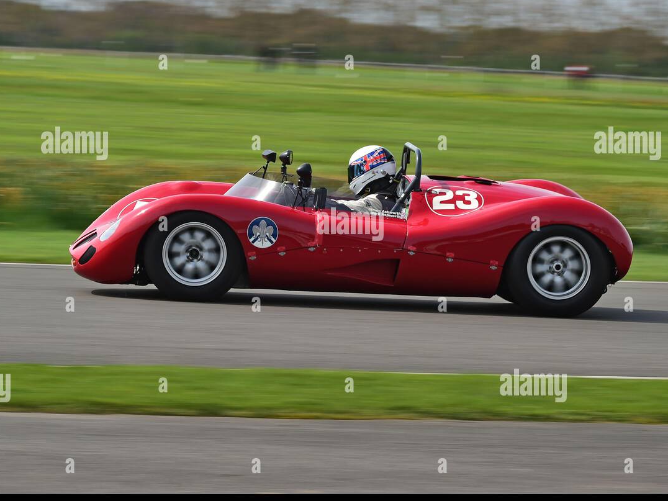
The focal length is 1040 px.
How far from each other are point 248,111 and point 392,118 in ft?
13.9

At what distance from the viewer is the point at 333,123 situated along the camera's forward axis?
28.9 meters

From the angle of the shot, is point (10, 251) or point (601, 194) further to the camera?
point (601, 194)

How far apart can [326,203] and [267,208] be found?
556 millimetres

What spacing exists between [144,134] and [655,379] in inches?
773

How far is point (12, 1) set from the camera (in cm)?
6681

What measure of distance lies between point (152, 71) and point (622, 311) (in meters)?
36.6

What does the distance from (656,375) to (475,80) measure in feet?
136

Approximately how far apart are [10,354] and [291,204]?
2849 mm

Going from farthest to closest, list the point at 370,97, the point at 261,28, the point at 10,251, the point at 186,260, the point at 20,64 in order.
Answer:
the point at 261,28 → the point at 20,64 → the point at 370,97 → the point at 10,251 → the point at 186,260

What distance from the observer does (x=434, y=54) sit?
57.5 meters

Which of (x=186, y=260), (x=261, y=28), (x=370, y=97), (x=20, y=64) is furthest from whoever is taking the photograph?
(x=261, y=28)

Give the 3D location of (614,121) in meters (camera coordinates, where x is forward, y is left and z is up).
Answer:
(33.10, -8.94, 4.12)

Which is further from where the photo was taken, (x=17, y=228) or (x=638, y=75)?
(x=638, y=75)

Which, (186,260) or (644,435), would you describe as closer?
(644,435)

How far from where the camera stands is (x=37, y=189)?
14458 mm

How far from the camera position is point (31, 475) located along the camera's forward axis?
4.48m

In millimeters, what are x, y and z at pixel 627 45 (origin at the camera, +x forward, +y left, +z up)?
(61333, -17372, 12108)

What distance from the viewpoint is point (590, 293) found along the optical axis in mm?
8795

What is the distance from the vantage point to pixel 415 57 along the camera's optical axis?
5712 cm

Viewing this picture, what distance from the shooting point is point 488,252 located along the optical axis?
8.66 meters

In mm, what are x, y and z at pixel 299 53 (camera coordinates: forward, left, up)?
(53217, 1757, 10075)

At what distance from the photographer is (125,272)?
853cm
